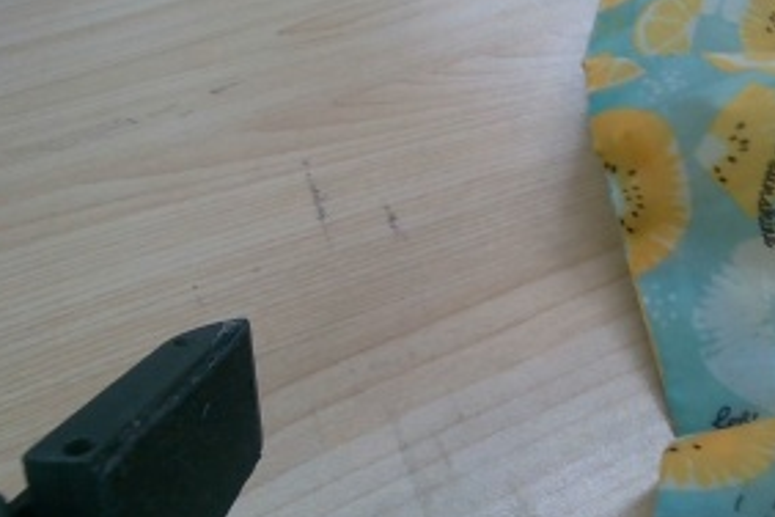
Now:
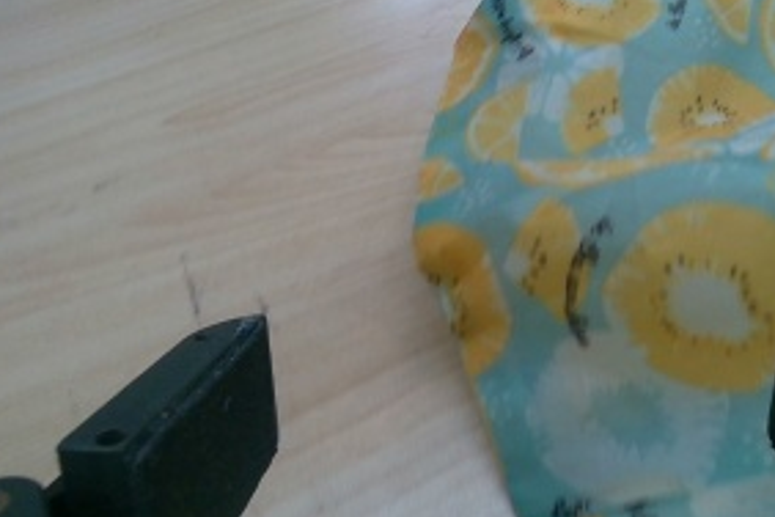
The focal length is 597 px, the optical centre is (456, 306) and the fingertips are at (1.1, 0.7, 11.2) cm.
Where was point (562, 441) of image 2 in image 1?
[731, 346]
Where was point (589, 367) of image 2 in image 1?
[772, 269]
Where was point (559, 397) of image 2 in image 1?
[733, 300]
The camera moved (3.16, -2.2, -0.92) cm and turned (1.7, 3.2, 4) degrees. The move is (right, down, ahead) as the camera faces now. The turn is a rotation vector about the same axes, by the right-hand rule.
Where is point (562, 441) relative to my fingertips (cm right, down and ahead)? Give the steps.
Same point in image 1: (731, 346)
Lens distortion: small
With the camera's turn undone = (731, 346) rotated by (-1.7, -3.2, -4) degrees = (695, 345)
Disparity in x = 695 - 562 = 133 px
Pixels from centre = 695 - 456 = 239 px
Depth = (focal length × move right - pixels from centre × move ahead) / disparity = (597 × 3.16 - 239 × (-0.92)) / 133 = (1886.52 - (-219.88)) / 133 = 2106.4 / 133 = 15.8 cm
Right of the camera = (x - centre x) × depth / focal length = (562 - 456) × 15.8 / 597 = 2.8 cm
Down from the camera = (y - centre y) × depth / focal length = (441 - 306) × 15.8 / 597 = 3.6 cm
From the fingertips = (right, down, depth) - fingertips = (2.8, 3.6, 15.8) - (1.1, 0.7, 11.2) = (1.7, 2.9, 4.6) cm
Between the fingers? no
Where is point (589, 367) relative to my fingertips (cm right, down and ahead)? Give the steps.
Same point in image 1: (772, 269)
Lens distortion: small
With the camera's turn undone = (772, 269) rotated by (-1.7, -3.2, -4) degrees = (727, 267)
Disparity in x = 727 - 589 = 138 px
Pixels from centre = 727 - 456 = 271 px
Depth = (focal length × move right - pixels from centre × move ahead) / disparity = (597 × 3.16 - 271 × (-0.92)) / 138 = (1886.52 - (-249.32)) / 138 = 2135.84 / 138 = 15.5 cm
Right of the camera = (x - centre x) × depth / focal length = (589 - 456) × 15.5 / 597 = 3.5 cm
Down from the camera = (y - centre y) × depth / focal length = (367 - 306) × 15.5 / 597 = 1.6 cm
From the fingertips = (right, down, depth) - fingertips = (3.5, 1.6, 15.5) - (1.1, 0.7, 11.2) = (2.4, 0.9, 4.3) cm
Between the fingers? no
